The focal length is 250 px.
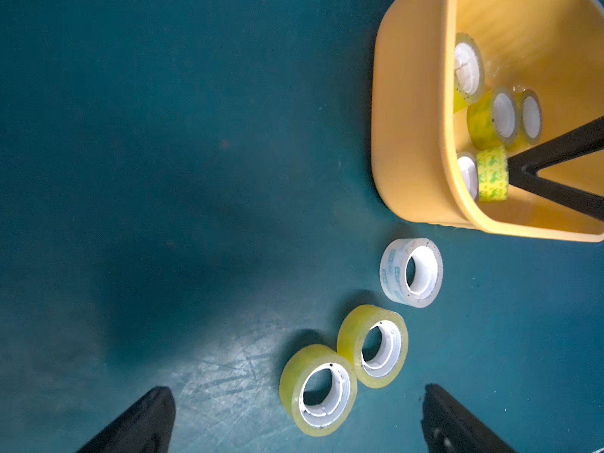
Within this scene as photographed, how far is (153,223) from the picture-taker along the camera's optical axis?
4.61 inches

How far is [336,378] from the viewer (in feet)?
0.497

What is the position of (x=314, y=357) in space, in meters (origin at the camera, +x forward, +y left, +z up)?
(0.142, -0.007, -0.071)

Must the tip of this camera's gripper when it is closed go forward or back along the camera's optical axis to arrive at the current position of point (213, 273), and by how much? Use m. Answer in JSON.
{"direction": "forward", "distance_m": 0.037}

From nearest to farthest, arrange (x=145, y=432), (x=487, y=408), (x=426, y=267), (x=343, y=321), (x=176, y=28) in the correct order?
1. (x=145, y=432)
2. (x=176, y=28)
3. (x=343, y=321)
4. (x=426, y=267)
5. (x=487, y=408)

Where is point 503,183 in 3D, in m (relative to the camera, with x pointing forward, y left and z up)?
(0.186, -0.145, 0.029)

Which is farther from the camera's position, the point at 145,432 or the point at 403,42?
the point at 403,42

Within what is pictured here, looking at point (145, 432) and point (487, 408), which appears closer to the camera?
point (145, 432)

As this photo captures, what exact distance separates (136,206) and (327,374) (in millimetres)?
139

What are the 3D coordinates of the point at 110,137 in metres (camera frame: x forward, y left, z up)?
(0.111, 0.083, 0.036)

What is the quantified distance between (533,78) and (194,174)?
1.016ft

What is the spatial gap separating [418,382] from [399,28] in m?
0.230

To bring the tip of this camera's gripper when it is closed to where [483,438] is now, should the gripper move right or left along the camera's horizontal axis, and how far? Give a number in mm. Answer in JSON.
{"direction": "right", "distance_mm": 51}

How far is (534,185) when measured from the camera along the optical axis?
0.579ft

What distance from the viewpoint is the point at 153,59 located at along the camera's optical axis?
119 mm

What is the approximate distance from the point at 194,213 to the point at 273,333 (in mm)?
75

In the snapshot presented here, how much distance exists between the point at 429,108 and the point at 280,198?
8.4cm

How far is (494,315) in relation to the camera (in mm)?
249

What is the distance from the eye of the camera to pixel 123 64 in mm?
114

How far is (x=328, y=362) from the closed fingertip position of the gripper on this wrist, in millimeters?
54

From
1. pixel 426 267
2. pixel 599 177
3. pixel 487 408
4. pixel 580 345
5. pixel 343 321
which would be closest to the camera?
pixel 343 321

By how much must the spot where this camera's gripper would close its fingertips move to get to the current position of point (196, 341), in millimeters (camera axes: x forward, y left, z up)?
(32, 52, 2)

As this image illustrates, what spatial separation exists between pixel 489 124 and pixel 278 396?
9.60 inches

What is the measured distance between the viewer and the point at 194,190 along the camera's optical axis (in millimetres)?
126

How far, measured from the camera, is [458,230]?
0.223 meters

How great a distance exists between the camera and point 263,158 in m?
0.142

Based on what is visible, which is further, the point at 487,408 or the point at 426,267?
the point at 487,408
